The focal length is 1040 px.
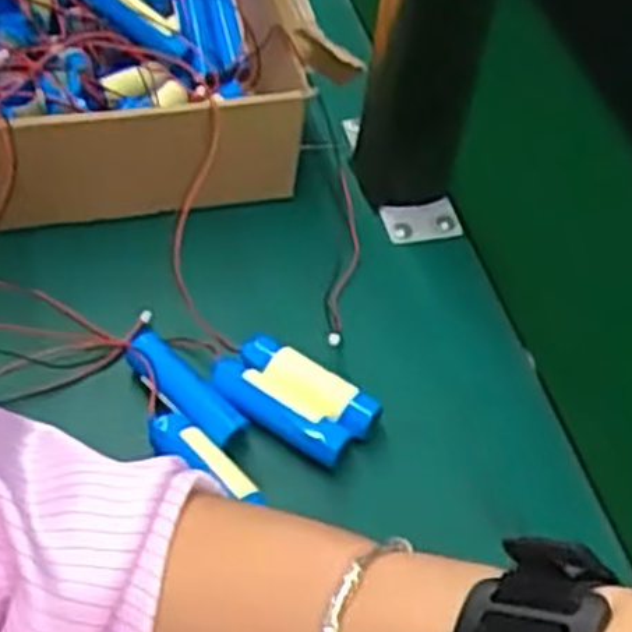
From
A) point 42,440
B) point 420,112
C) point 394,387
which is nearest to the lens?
point 42,440

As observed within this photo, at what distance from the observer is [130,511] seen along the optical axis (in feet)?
1.02

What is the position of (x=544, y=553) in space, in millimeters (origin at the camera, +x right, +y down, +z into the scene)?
(55, 57, 247)

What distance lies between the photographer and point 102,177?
0.50 meters

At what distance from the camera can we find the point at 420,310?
52.1 centimetres

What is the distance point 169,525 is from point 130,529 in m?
0.01

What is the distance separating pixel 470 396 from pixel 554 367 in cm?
12.5

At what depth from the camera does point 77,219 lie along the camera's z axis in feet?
1.70

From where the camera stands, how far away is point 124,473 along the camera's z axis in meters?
0.32

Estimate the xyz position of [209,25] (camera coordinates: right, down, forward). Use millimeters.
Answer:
(-60, -165, 590)

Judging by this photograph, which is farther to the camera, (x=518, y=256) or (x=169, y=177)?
(x=518, y=256)

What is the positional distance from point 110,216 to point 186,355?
92 millimetres

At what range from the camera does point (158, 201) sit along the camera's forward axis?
0.52 metres

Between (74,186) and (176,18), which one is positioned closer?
(74,186)

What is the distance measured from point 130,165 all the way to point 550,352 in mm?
264

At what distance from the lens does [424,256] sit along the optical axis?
544mm

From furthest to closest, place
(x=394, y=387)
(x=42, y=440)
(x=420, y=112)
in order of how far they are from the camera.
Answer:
(x=420, y=112) > (x=394, y=387) > (x=42, y=440)

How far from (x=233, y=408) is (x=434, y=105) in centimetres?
20.0

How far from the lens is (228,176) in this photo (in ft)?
1.75

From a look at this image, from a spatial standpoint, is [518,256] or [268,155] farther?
[518,256]

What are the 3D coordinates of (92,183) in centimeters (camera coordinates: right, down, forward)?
(-10.8, -6.4, 50.1)

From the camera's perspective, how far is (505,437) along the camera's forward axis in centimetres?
48.4

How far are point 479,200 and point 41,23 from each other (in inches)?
9.86
